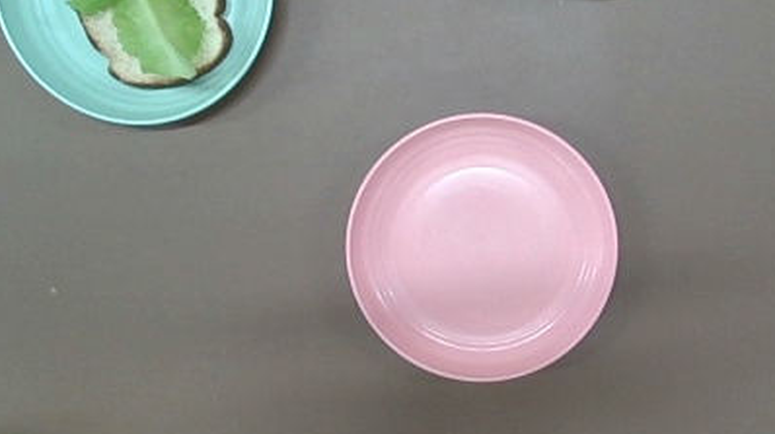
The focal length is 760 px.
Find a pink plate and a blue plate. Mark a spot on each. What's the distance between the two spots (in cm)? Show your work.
Pink plate: pixel (481, 238), depth ≈ 57.1 cm
Blue plate: pixel (43, 34), depth ≈ 54.5 cm
Gap across the image ≈ 35.2 cm
Depth gap = 57.1 − 54.5 = 2.6 cm
Total distance = √(gap across the image² + depth gap²) = √(35.2² + 2.6²) = 35.3 cm
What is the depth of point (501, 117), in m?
0.54
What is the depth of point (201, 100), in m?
0.55
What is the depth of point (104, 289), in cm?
58.1
